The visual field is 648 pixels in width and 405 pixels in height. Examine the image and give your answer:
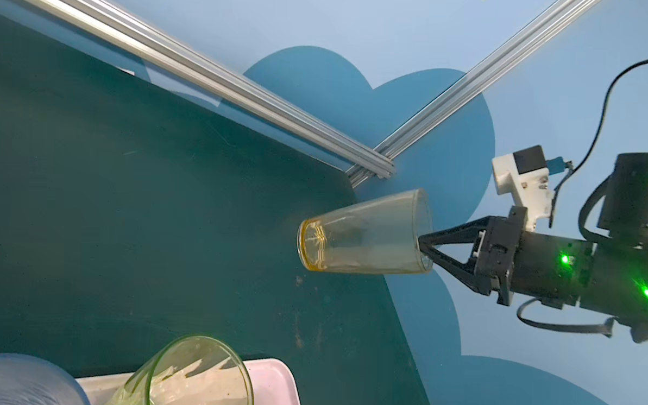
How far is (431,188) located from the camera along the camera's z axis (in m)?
0.830

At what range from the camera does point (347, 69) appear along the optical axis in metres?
0.691

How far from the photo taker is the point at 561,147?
69.5 cm

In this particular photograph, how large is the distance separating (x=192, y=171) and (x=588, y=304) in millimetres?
486

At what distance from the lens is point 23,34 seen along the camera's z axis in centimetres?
43.5

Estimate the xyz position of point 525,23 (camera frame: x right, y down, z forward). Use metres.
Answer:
(0.357, -0.288, 0.745)

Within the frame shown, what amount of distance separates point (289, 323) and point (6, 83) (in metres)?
0.420

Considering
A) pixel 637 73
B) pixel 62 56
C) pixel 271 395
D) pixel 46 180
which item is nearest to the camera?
pixel 46 180

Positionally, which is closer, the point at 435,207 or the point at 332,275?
the point at 332,275

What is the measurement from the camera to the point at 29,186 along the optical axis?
347 mm

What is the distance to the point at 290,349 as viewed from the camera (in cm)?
49.3

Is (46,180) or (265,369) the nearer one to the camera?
(46,180)

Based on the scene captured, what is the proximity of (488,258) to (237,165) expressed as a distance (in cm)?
41.1

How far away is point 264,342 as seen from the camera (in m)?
0.464

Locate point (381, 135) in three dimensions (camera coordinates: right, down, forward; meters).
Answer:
(0.128, -0.131, 0.884)

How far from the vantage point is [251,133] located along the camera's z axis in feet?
2.283

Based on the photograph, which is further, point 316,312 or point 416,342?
point 416,342

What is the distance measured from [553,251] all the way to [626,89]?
1.493 feet

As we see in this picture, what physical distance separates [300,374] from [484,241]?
29.2 cm

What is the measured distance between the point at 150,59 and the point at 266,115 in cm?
19.4

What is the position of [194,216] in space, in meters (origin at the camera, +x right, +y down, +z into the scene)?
(-0.177, 0.021, 0.486)

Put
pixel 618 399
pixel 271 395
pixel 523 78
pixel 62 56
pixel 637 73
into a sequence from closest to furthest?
pixel 271 395, pixel 62 56, pixel 618 399, pixel 637 73, pixel 523 78

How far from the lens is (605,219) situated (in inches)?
13.14
